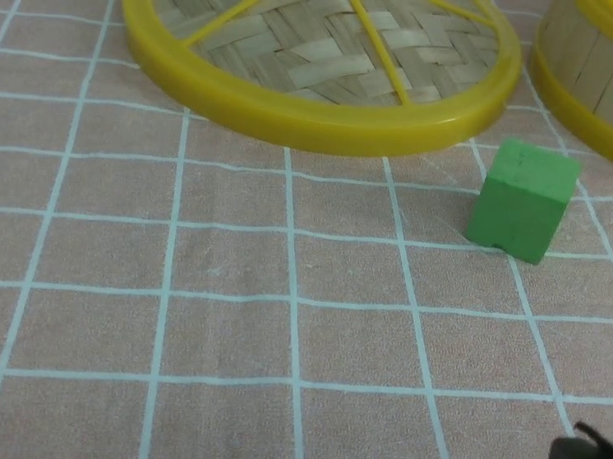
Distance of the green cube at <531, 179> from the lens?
30.6 cm.

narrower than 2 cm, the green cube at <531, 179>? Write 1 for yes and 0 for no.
0

